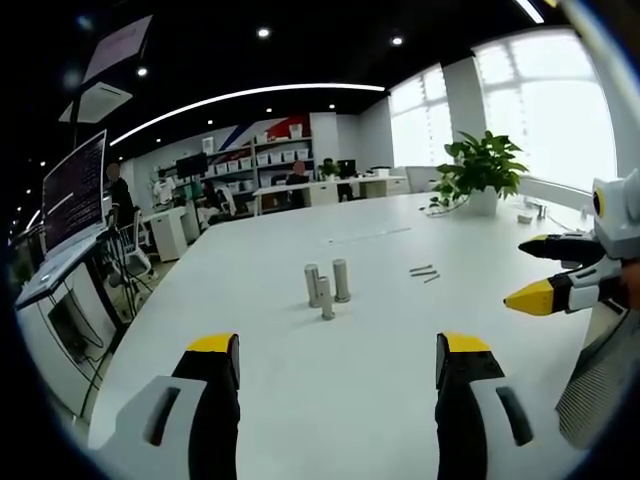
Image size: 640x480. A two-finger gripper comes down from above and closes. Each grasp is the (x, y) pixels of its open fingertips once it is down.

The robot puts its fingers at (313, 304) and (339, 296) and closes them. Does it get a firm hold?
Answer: Yes

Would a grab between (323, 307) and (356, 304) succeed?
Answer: No

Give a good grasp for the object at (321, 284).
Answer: [[312, 299], [339, 296]]

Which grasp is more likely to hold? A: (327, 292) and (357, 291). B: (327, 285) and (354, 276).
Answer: B

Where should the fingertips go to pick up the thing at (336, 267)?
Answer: [[327, 281], [354, 279]]

